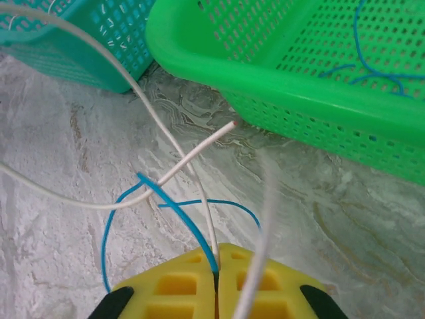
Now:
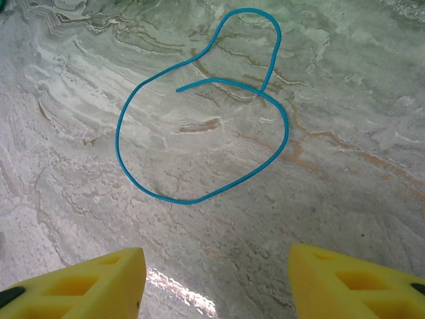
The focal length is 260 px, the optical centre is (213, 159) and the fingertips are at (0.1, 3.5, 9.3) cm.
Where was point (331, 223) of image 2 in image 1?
out of view
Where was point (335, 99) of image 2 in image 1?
out of view
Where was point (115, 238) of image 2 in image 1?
out of view
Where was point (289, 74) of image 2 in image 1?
[419, 272]
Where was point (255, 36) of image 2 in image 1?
[384, 216]
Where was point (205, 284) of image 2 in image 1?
out of view
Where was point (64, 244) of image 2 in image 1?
out of view
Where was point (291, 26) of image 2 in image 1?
[423, 222]
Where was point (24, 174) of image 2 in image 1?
[114, 253]
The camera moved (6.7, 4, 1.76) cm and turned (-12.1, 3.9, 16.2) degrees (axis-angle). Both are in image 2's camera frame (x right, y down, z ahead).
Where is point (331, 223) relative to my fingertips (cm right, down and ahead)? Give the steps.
In image 1: out of view, so can't triangulate
Depth by eye ≈ 10.8 cm
Right of the camera = (x − centre x) × depth ÷ focal length = (331 − 213) × 10.8 ÷ 260 = 4.9 cm
Down from the camera = (y − centre y) × depth ÷ focal length = (223 − 159) × 10.8 ÷ 260 = 2.7 cm
Offset = (right, down, depth) − fingertips = (4.9, 2.7, 10.8) − (0.1, 3.5, 9.3) = (4.8, -0.8, 1.5) cm
Between the fingers? no
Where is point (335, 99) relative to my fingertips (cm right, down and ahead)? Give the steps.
In image 1: out of view, so can't triangulate
Depth by eye ≈ 11.7 cm
Right of the camera = (x − centre x) × depth ÷ focal length = (335 − 213) × 11.7 ÷ 260 = 5.5 cm
Down from the camera = (y − centre y) × depth ÷ focal length = (99 − 159) × 11.7 ÷ 260 = -2.7 cm
Offset = (right, down, depth) − fingertips = (5.5, -2.7, 11.7) − (0.1, 3.5, 9.3) = (5.4, -6.2, 2.4) cm
Between the fingers? no
